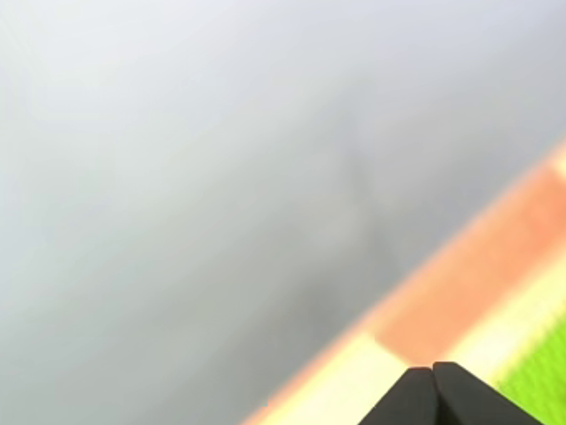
camera-to-pixel x=418, y=212 distance	140.7 cm
estimated depth of pixel x=470, y=270	60.9 cm
pixel x=518, y=399 camera distance	47.9 cm
pixel x=373, y=347 vs pixel x=152, y=412 farther	pixel x=152, y=412
camera-to-pixel x=283, y=10 distance	107.5 cm
